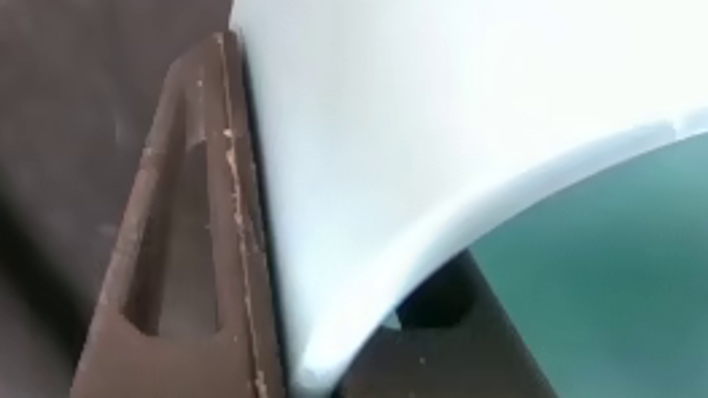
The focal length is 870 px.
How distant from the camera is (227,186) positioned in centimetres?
9.1

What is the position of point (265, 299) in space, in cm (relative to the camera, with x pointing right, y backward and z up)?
(-0.8, -8.0, -0.9)

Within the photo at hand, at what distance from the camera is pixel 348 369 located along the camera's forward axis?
0.076 meters

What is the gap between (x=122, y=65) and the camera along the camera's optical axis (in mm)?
208

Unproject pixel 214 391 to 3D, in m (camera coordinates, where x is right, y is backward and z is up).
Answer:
(-0.012, -0.072, -0.016)

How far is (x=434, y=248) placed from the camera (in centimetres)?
7.1

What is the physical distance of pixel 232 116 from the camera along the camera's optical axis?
0.100 m

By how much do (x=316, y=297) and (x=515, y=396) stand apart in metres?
0.018

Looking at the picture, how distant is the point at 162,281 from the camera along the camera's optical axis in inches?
3.23

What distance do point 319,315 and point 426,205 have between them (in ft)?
0.043

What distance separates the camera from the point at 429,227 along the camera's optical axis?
7.0 centimetres

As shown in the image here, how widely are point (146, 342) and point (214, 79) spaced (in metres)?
0.042

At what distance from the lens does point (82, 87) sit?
206 mm

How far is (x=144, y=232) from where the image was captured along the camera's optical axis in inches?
3.36

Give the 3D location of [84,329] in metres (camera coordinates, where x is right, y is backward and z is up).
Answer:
(-0.075, -0.237, -0.036)
